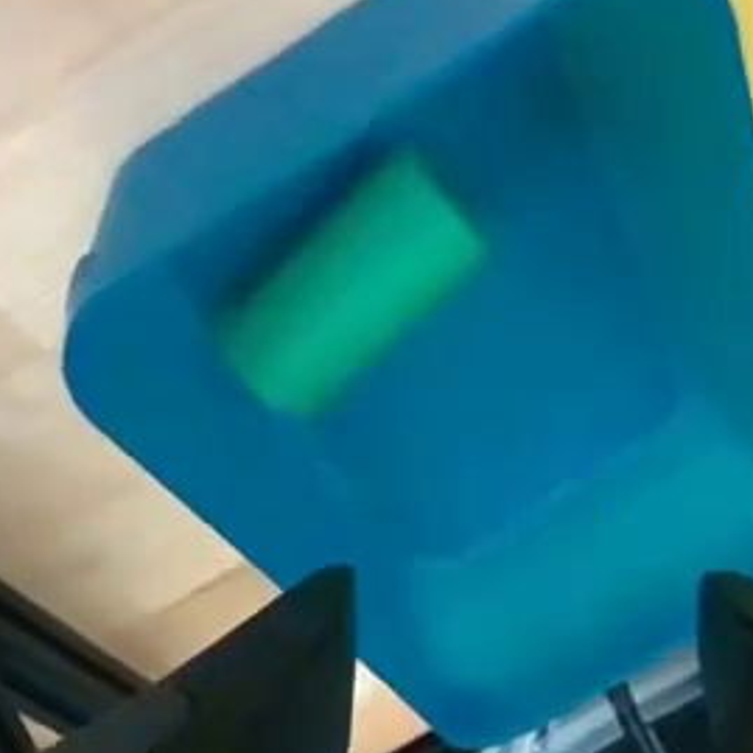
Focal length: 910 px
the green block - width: 3.0 cm.
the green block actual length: 6.0 cm.
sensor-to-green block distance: 19.3 cm.
